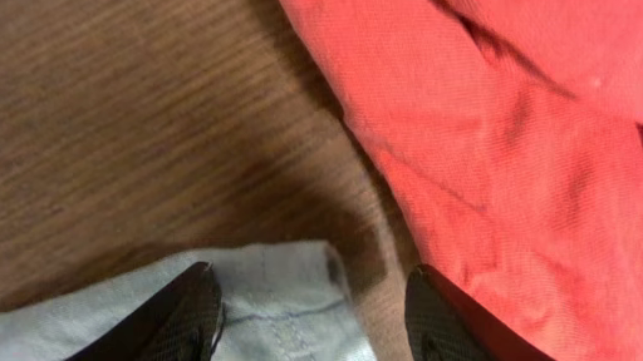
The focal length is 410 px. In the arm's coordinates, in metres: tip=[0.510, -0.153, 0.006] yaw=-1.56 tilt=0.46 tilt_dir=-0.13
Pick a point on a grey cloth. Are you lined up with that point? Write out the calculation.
Grey cloth: at (290, 322)
Spot straight below the gripper: (307, 274)
Gap right in the image ~ -0.005 m
Gap up in the image ~ -0.012 m
Image right, in the arm's axes = (cos(yaw), sin(yaw)) = (cos(-1.56), sin(-1.56)) = (0.011, -1.000)
Image up, in the arm's axes = (-sin(yaw), cos(yaw)) = (1.000, 0.011)
Move = gap right * image right + gap up * image up = -0.005 * (0.011, -1.000) + (-0.012) * (1.000, 0.011) = (-0.012, 0.005) m
New position = tip + move = (0.510, -0.153) + (-0.012, 0.005) = (0.498, -0.148) m
Distance to move = sqrt((-0.012)**2 + 0.005**2) = 0.013 m
Lined up (within 0.02 m)? 0.013 < 0.02, so yes
